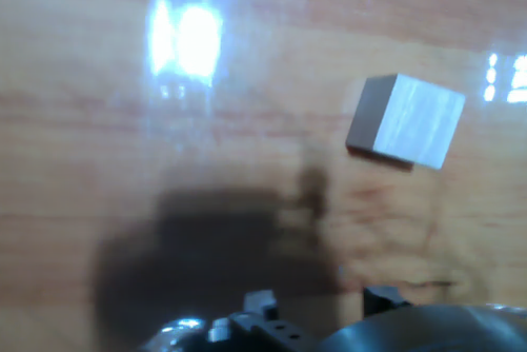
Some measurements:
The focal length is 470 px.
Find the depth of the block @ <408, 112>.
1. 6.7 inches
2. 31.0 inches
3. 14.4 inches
3
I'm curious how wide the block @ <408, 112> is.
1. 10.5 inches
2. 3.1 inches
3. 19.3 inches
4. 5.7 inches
2
